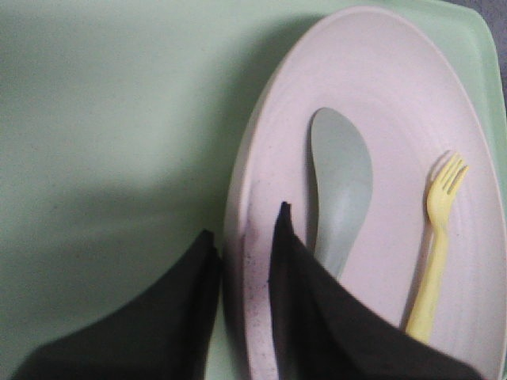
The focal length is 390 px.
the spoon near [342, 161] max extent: 0.071 m
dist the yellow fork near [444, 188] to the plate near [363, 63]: 0.102 m
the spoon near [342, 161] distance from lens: 0.179 m
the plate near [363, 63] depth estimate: 0.203 m
